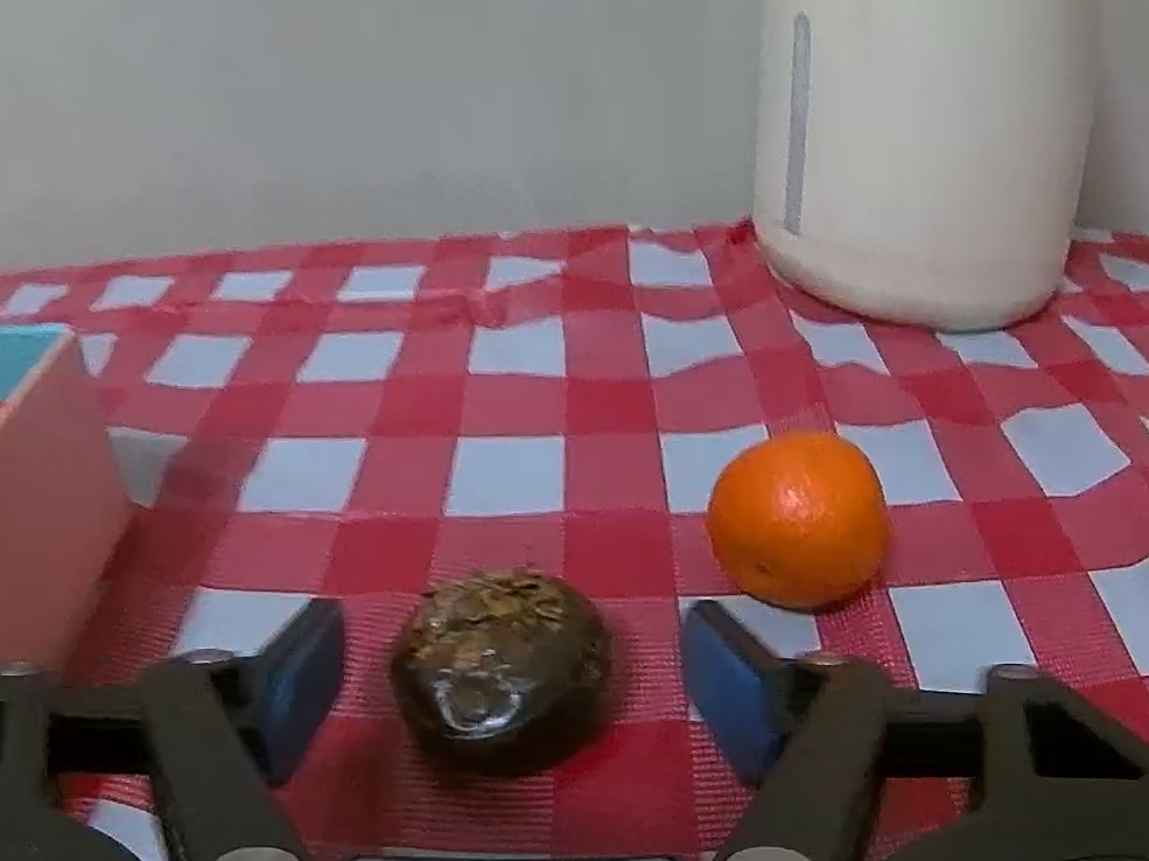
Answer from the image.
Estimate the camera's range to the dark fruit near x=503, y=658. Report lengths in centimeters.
14.8 cm

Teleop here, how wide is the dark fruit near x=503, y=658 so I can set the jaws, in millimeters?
40 mm

